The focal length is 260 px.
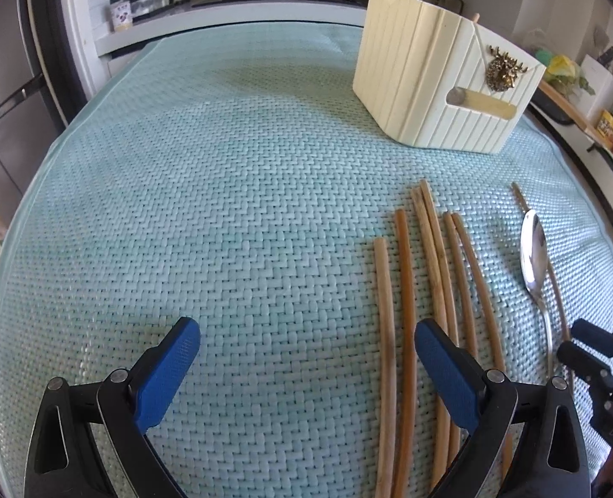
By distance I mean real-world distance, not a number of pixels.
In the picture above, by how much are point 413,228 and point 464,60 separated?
5.22 inches

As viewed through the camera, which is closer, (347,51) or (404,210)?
(404,210)

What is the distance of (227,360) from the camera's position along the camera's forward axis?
10.9 cm

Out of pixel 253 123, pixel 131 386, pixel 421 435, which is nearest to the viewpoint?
pixel 131 386

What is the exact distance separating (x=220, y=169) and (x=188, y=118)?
0.285ft

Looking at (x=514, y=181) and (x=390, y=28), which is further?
(x=514, y=181)

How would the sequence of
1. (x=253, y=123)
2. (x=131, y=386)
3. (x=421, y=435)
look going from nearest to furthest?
(x=131, y=386), (x=421, y=435), (x=253, y=123)

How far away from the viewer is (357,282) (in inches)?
5.28

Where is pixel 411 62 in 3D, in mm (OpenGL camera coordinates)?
(76, 135, -144)

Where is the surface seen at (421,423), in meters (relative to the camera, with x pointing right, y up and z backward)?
(0.055, -0.084, -0.097)

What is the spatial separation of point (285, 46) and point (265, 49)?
0.039m

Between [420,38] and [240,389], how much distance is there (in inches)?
9.23

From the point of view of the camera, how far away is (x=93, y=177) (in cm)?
16.0

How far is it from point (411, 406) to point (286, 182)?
0.147m

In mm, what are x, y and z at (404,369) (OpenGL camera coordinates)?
(47, -58, -110)

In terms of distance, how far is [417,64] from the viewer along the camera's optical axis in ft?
0.464

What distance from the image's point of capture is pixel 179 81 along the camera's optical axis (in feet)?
0.811

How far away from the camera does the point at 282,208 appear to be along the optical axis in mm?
155

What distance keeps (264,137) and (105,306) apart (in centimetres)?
16.3

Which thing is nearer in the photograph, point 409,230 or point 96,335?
point 96,335

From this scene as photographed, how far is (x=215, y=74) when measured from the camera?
255 millimetres

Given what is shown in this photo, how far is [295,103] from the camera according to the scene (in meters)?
0.221

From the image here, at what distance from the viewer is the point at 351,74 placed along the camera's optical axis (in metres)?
0.278
